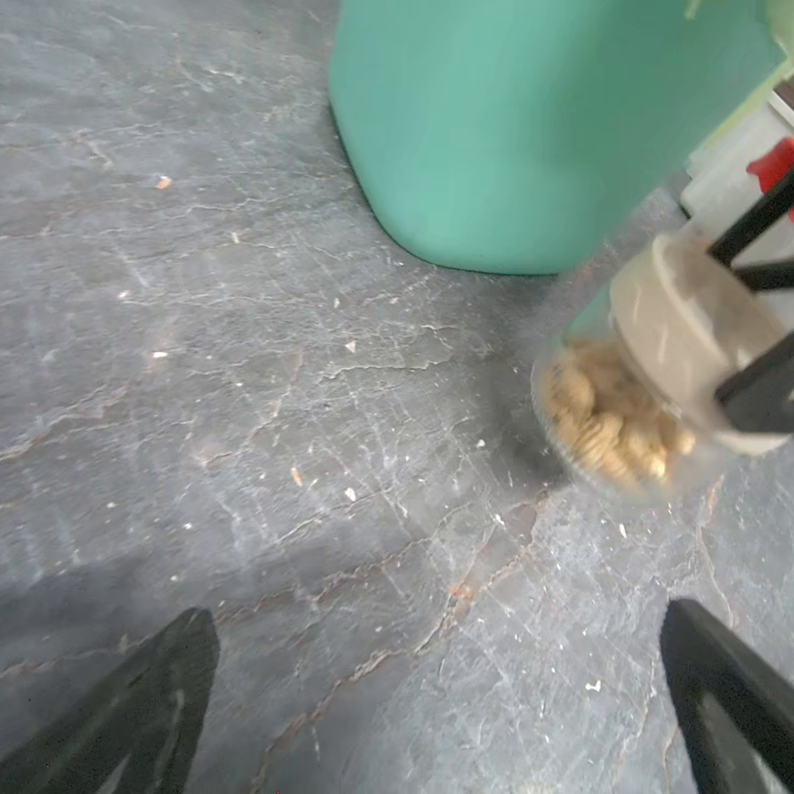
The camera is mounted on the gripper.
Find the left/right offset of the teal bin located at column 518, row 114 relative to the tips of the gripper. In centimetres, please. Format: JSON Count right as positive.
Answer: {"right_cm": 3.6}
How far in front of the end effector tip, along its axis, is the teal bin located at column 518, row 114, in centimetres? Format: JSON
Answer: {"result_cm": 15.6}
